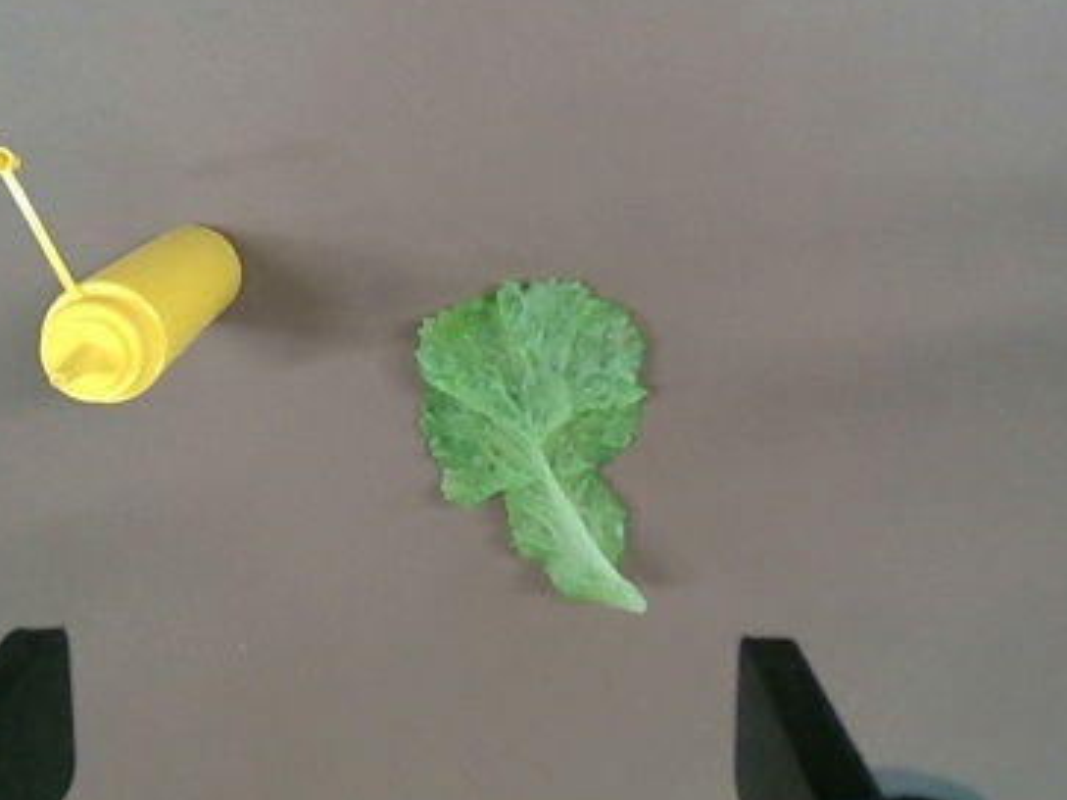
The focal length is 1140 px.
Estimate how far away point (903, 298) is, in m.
0.562
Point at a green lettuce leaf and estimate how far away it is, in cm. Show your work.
Position in the image: (536, 407)
Endpoints: (530, 280), (530, 560)
Size in pixels = 560 - 280 = 280 px
Actual size ~ 13.9 cm
Distance = focal length * actual size / size in pixels = 1140 * 13.9 / 280 = 56.6 cm
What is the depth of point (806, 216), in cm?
55.6
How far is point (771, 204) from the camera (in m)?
0.555
